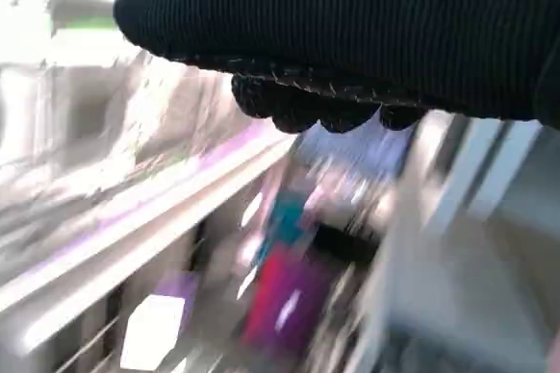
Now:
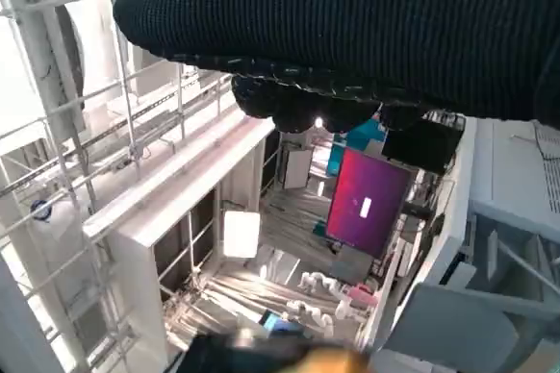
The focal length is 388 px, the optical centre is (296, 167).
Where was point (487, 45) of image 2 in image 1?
on the gripper
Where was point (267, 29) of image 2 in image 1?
on the gripper
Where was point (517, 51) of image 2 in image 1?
on the gripper
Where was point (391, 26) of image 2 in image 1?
on the gripper
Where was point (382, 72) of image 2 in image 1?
on the gripper
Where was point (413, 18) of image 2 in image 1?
on the gripper
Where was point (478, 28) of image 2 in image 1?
on the gripper
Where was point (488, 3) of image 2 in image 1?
on the gripper
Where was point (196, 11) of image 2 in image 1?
on the gripper
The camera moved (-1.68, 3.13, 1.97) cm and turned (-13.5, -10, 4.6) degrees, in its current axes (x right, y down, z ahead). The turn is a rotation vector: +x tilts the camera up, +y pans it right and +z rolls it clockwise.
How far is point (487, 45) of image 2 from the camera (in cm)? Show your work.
Same point in image 1: it moves with the camera, so can't triangulate
Depth ≈ 5.5 cm
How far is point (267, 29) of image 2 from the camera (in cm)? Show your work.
Same point in image 1: it moves with the camera, so can't triangulate
Depth ≈ 6.8 cm
